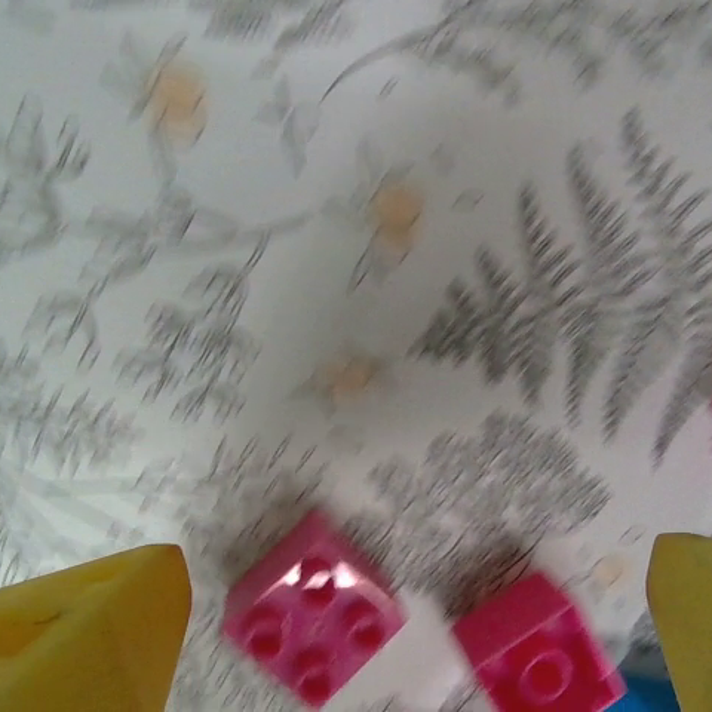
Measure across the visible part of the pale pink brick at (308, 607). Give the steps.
Real size ≈ 3.5 cm
Endpoints: (261, 560), (365, 664)
Size in pixels = √((365 − 261)² + (664 − 560)²) = 147 px
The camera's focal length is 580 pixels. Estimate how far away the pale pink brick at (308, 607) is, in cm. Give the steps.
Distance = focal length × real size / size in pixels = 580 × 3.5 / 147 = 13.8 cm
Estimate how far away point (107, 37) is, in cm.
13.1
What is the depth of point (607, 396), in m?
0.17
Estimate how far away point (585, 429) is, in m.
0.17
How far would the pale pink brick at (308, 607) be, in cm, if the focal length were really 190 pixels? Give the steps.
Distance = focal length × real size / size in pixels = 190 × 3.5 / 147 = 4.5 cm
